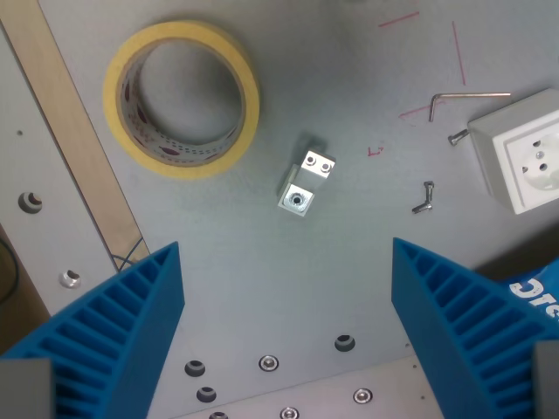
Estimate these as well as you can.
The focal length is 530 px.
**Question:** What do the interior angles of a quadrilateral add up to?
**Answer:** They add up to 360 degrees.

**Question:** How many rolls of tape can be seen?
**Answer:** There is one roll of tape.

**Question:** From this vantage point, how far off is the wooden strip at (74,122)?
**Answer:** 39.5cm

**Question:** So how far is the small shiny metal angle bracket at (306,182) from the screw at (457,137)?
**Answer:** 12.0cm

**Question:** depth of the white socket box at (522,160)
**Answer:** 36.2cm

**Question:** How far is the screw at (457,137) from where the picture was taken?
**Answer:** 40.1cm

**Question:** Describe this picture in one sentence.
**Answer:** A gripper with blue ribbed fingers is above a grey surface holding a roll of yellow tape, a small metal bracket, a white socket box, a hex key and some screws.

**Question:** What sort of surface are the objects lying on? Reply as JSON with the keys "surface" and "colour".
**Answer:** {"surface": "flat tabletop", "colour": "grey"}

